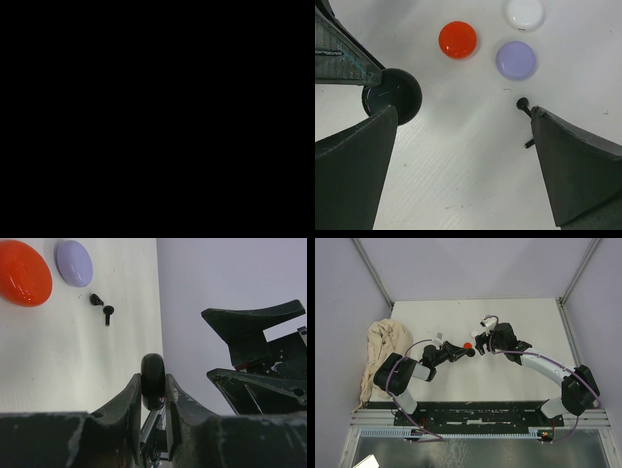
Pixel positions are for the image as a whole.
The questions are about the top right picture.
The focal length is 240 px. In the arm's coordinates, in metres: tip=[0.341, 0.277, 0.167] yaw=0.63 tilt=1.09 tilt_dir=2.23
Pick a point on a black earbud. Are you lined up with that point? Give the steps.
Black earbud: pixel (522, 103)
Where the gripper would land, going straight down: (470, 121)
Offset right in the picture ≈ 0.065 m
Offset up in the picture ≈ 0.022 m
Picture right, in the arm's axes = (cos(yaw), sin(yaw)) = (cos(0.63), sin(0.63)) = (0.808, 0.589)
Picture up, in the arm's axes = (-sin(yaw), cos(yaw)) = (-0.589, 0.808)
Move = offset right × picture right + offset up × picture up = 0.065 × (0.808, 0.589) + 0.022 × (-0.589, 0.808) = (0.040, 0.056) m
Target = tip + move = (0.341, 0.277) + (0.040, 0.056) = (0.381, 0.333) m
Length of the move = √(0.040² + 0.056²) = 0.069 m
Lined up (within 0.02 m)? 0.069 ≥ 0.02, so no
